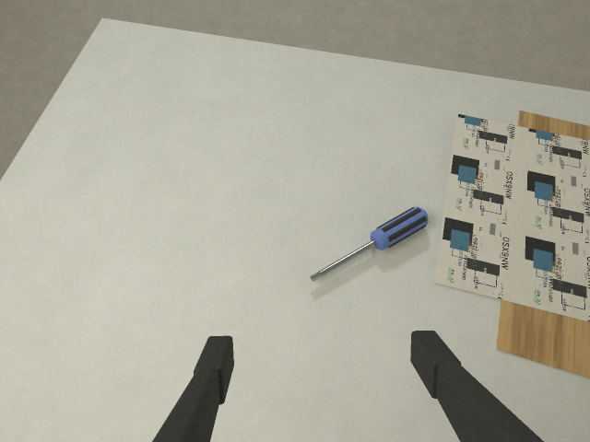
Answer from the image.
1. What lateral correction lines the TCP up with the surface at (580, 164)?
right by 0.305 m
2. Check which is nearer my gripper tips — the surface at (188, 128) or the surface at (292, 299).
the surface at (292, 299)
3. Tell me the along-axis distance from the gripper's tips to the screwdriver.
around 0.230 m
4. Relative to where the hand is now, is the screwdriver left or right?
right
